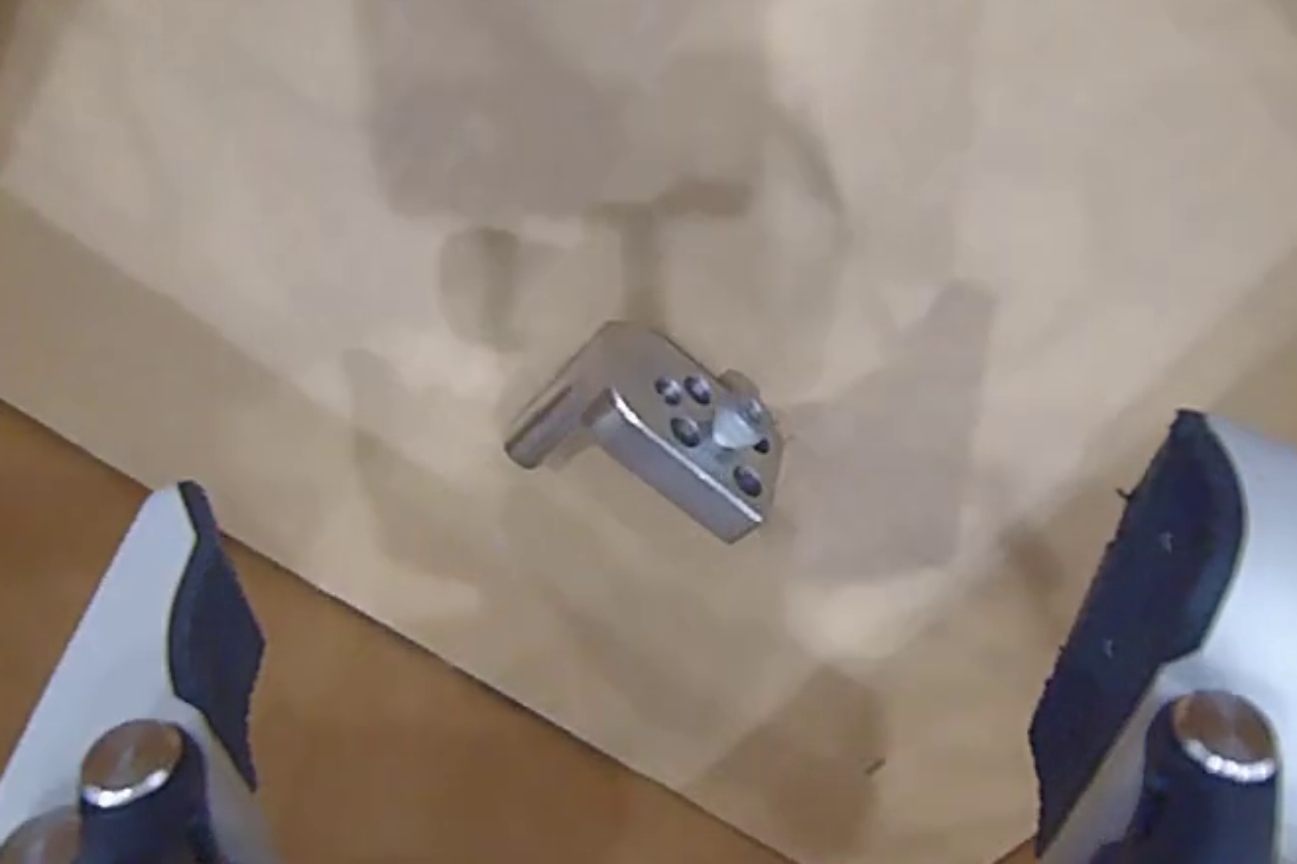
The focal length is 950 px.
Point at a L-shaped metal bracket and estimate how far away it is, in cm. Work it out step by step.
Pixel: (654, 430)
Edge pixels: (549, 383), (777, 469)
Apparent span = √((777 - 549)² + (469 - 383)²) = 244 px
Real span ≈ 4.5 cm
Distance from the camera = focal length · real span / apparent span = 950 · 4.5 / 244 = 17.5 cm
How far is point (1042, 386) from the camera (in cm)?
18.4
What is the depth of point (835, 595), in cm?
20.6
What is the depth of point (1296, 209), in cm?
16.6
